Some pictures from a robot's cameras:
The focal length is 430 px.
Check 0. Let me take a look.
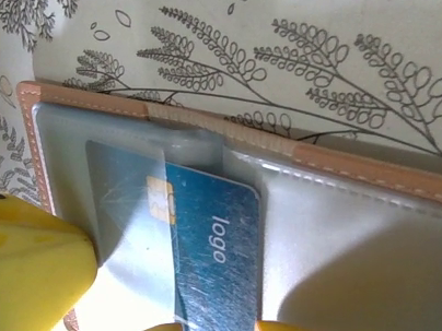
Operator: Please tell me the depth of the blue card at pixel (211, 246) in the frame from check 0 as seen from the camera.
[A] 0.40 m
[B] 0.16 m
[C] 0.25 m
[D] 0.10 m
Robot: D
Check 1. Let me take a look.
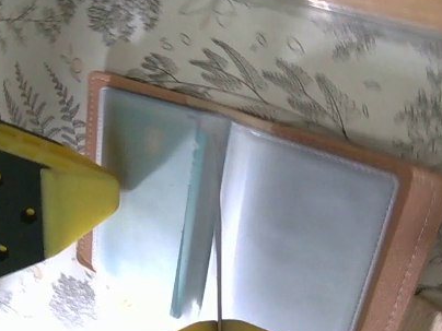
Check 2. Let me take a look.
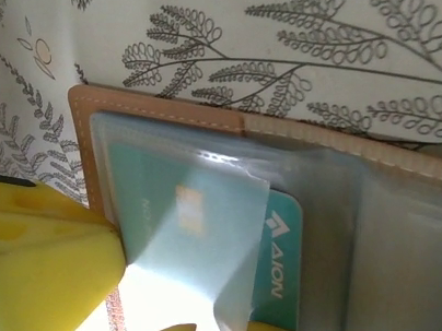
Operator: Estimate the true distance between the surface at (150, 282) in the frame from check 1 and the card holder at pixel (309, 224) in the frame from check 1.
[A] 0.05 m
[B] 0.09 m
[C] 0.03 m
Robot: B
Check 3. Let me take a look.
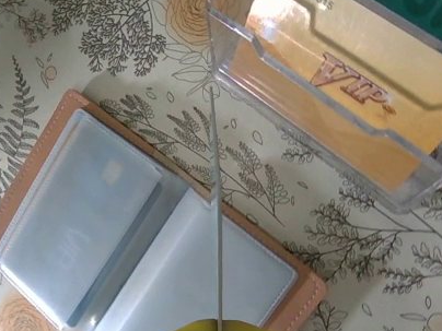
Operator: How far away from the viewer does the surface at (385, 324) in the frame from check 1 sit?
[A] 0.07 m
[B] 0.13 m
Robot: B
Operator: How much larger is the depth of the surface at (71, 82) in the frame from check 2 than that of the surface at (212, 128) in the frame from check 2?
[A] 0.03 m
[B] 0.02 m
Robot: A
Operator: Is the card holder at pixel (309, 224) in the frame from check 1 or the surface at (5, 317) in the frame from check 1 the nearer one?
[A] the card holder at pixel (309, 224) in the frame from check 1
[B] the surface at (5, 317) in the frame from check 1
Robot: A
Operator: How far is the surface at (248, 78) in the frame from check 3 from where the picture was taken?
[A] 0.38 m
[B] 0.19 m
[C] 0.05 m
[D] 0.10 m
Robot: B
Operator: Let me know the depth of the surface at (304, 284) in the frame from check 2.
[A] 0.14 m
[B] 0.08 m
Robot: B
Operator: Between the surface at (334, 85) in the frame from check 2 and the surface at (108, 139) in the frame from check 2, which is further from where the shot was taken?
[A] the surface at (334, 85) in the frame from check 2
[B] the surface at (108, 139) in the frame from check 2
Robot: B
